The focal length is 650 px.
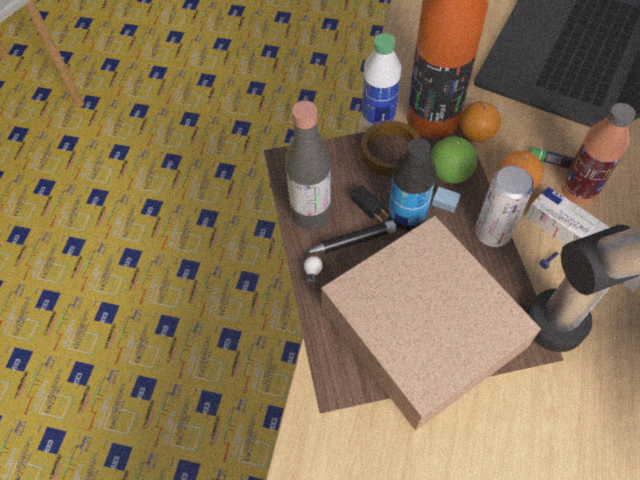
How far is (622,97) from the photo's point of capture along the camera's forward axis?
1.06 meters

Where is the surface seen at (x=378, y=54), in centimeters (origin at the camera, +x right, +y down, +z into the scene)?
(8.5, -26.9, 94.2)

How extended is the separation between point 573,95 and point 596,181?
21.3 cm

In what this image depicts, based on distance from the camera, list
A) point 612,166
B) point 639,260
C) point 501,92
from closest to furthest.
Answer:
1. point 639,260
2. point 612,166
3. point 501,92

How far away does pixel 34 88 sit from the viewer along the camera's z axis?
222.5 centimetres

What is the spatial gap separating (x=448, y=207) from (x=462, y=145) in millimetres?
94

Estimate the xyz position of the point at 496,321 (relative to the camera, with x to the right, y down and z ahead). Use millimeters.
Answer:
(222, 102, 815)

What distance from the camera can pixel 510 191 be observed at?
834 millimetres

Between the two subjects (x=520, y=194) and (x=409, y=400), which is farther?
(x=520, y=194)

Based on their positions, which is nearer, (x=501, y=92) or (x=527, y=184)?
(x=527, y=184)

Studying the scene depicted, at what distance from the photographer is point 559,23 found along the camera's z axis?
1.16m

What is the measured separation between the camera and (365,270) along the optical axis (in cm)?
85.5

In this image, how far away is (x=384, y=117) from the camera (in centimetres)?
103.4

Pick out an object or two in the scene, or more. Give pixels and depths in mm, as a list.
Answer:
- bottle (308, 170): 844 mm
- can (504, 205): 851 mm

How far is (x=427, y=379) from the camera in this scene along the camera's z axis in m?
0.78

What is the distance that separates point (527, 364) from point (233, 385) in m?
0.99

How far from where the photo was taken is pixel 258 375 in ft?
5.57

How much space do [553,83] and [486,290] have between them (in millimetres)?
448
